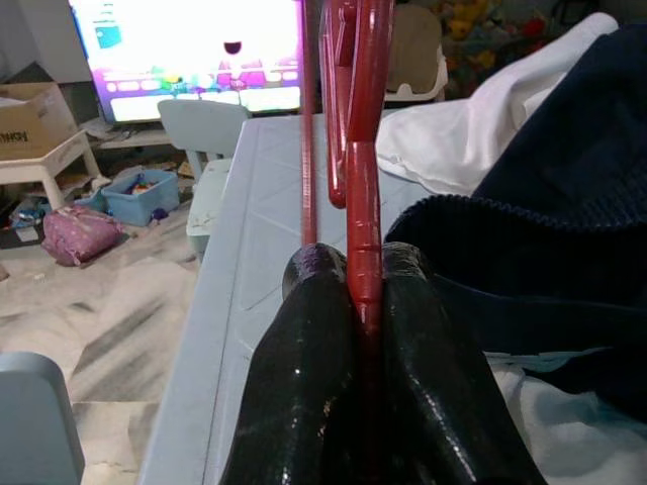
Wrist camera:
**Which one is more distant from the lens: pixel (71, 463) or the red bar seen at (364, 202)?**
pixel (71, 463)

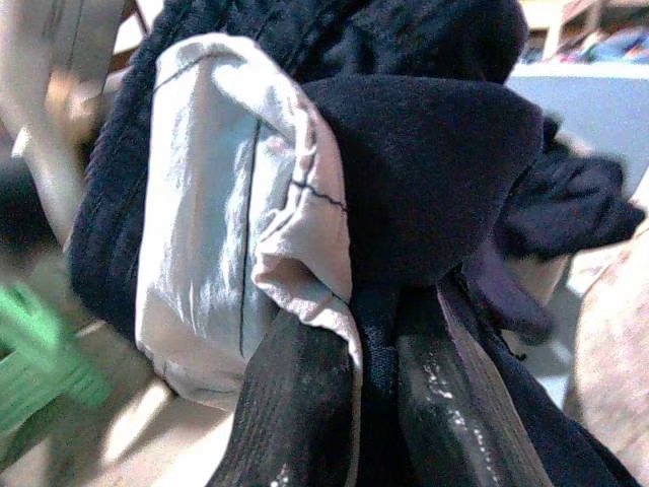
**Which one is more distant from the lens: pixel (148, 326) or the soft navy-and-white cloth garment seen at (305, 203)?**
pixel (148, 326)

